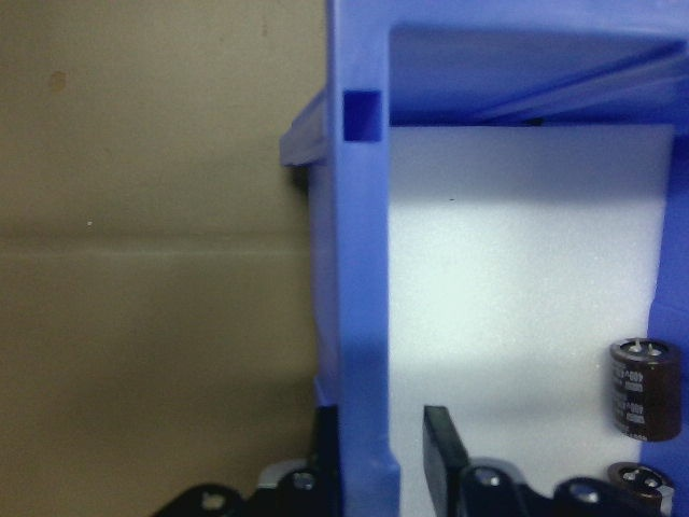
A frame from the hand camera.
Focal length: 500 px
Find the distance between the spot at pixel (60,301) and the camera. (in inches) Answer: Roughly 9.7 in from the viewpoint.
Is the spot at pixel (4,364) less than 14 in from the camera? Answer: yep
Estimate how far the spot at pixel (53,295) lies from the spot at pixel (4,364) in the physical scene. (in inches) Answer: It's about 1.7 in.
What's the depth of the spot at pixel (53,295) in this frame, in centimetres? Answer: Somewhere near 24.6 cm.
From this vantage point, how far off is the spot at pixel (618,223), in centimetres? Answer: Maybe 25.1 cm.
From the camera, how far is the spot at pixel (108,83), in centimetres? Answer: Its depth is about 23.5 cm.
